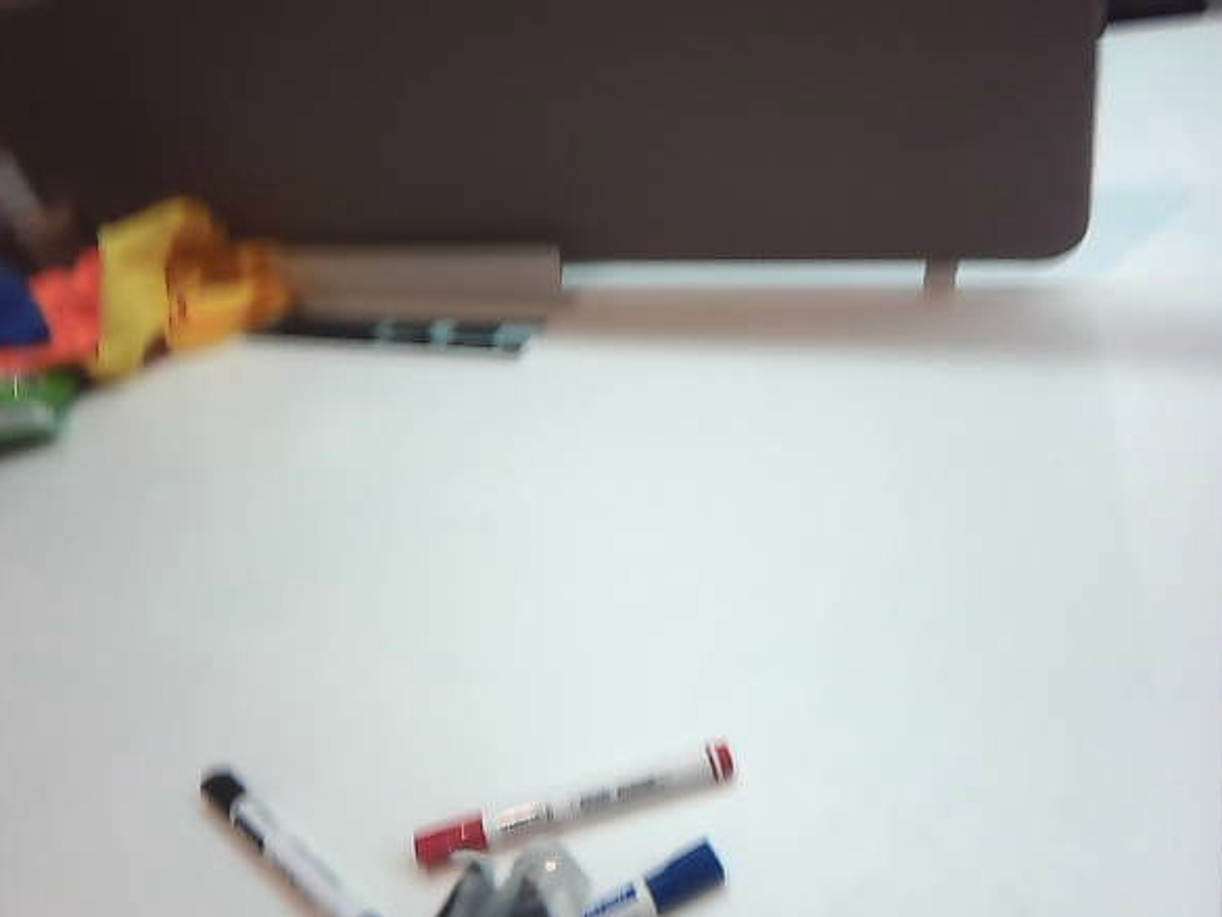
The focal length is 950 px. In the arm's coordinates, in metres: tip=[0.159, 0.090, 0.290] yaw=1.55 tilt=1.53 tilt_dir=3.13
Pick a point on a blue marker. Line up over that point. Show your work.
Blue marker: at (646, 884)
Going straight down, the gripper lands: below the image
Gap right in the image ≈ -0.028 m
Gap up in the image ≈ 0.174 m
Image right, in the arm's axes = (cos(yaw), sin(yaw)) = (cos(1.55), sin(1.55)) = (0.021, 1.000)
Image up, in the arm's axes = (-sin(yaw), cos(yaw)) = (-1.000, 0.021)
Move = gap right × image right + gap up × image up = -0.028 × (0.021, 1.000) + 0.174 × (-1.000, 0.021) = (-0.175, -0.024) m
New position = tip + move = (0.159, 0.090) + (-0.175, -0.024) = (-0.016, 0.066) m
Length of the move = √((-0.175)² + (-0.024)²) = 0.177 m
Lined up before moving (within 0.02 m)? 0.177 ≥ 0.02, so no
